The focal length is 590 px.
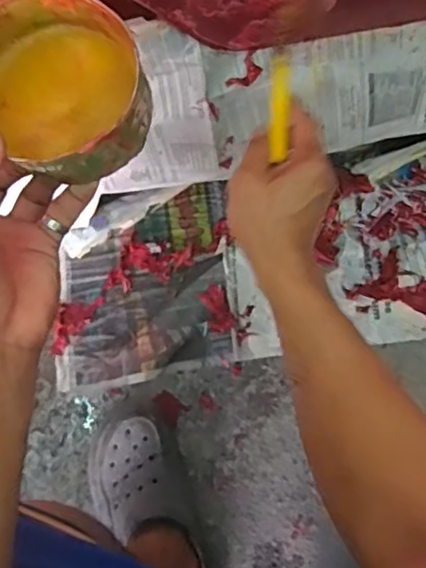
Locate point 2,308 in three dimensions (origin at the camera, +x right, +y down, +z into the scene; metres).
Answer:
(-0.111, 0.011, 0.334)

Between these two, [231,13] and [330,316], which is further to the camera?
[231,13]

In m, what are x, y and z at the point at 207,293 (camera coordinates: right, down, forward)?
(-0.007, 0.012, 0.859)

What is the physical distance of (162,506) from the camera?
29.66 inches

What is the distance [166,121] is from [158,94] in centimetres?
3.8

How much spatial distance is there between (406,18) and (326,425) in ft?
1.34

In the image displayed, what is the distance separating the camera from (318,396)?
396 millimetres

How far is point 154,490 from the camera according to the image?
29.88 inches

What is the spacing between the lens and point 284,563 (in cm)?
78.7

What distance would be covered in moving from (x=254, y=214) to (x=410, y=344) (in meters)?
0.48

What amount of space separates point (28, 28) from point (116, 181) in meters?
0.37

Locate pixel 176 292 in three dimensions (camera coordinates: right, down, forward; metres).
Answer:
(-0.051, 0.010, 0.868)

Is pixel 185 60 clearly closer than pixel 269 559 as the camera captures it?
Yes

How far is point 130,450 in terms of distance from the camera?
2.576 ft

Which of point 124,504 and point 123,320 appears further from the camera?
point 123,320

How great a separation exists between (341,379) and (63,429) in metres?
0.56

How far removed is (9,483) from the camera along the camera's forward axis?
1.174ft

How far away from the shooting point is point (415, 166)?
85.0 cm

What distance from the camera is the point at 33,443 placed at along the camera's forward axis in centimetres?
85.4

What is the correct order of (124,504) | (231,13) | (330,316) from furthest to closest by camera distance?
(124,504), (231,13), (330,316)

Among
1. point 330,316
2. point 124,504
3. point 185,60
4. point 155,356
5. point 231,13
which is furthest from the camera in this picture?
point 155,356

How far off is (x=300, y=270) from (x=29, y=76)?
0.711 feet

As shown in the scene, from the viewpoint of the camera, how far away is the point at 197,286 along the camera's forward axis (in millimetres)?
860
